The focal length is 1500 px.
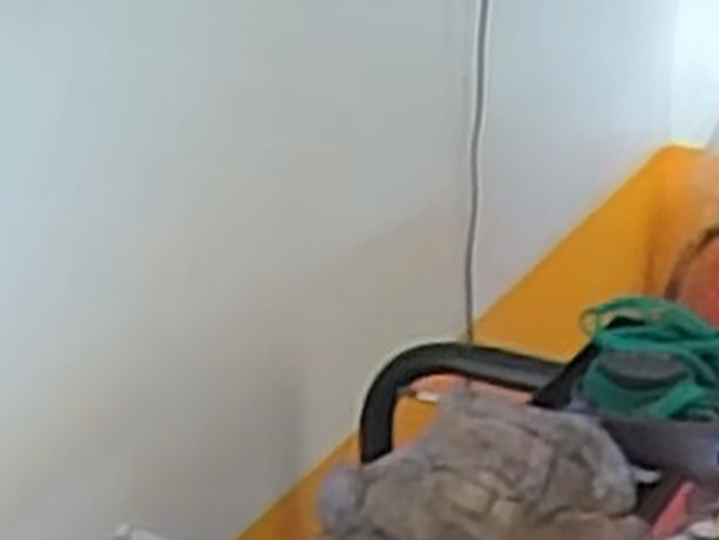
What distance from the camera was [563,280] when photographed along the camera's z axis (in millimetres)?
1580

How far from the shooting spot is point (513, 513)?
678 mm

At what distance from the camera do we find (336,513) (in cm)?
68.9

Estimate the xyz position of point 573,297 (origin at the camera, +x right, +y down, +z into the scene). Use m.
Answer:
(0.227, 0.029, 1.600)

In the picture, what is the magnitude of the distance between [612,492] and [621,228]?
904 millimetres

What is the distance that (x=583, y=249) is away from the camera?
1564mm

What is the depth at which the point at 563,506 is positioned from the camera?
2.224 ft

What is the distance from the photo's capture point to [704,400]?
2.619 feet

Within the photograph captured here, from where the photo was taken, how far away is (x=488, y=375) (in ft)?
3.003

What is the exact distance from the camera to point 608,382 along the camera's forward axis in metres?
0.797

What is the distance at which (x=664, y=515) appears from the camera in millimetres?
726

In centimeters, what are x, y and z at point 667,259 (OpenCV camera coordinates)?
(33.1, -1.2, 161.2)

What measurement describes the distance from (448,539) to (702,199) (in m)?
0.987

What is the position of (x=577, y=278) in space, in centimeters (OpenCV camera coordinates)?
(22.9, 0.9, 158.0)

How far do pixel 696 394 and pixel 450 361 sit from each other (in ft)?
0.612
